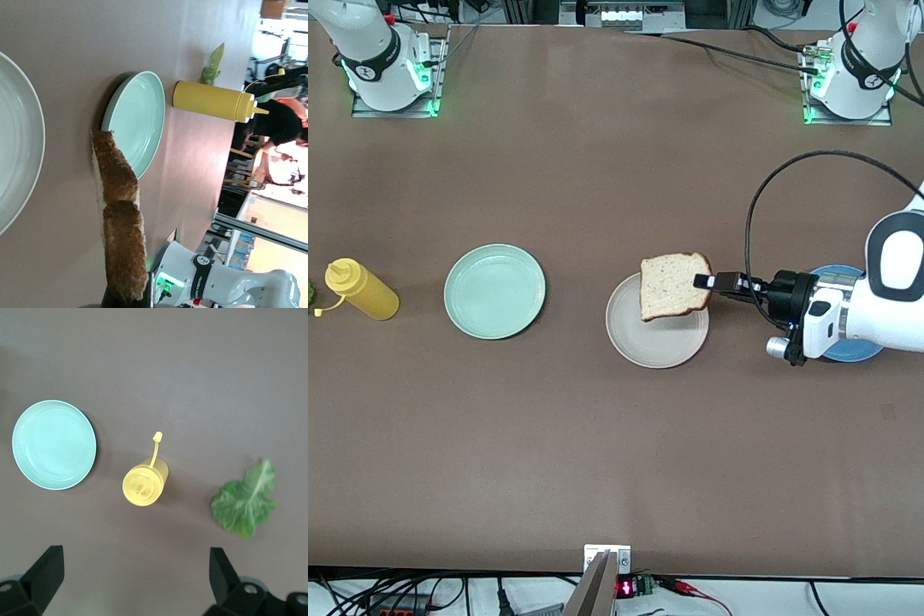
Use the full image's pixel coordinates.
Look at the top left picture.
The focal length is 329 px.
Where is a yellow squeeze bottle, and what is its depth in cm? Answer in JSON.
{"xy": [212, 99], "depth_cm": 66.8}
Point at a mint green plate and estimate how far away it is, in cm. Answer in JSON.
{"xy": [137, 122], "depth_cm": 59.5}
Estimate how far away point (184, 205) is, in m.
1.070
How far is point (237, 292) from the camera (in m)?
0.908
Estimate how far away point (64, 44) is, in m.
0.386
